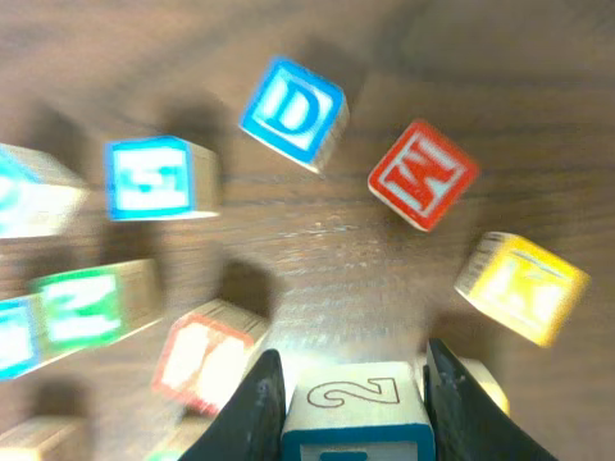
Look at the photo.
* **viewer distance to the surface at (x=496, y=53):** 17.5 centimeters
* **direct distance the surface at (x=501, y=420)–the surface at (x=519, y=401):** 14.3 centimeters
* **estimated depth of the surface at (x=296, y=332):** 19.1 centimeters
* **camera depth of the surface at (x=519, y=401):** 17.6 centimeters
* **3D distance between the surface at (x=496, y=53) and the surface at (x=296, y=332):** 15.3 centimeters
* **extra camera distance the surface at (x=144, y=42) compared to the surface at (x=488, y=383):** 4.3 centimeters
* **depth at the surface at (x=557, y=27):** 17.0 centimeters
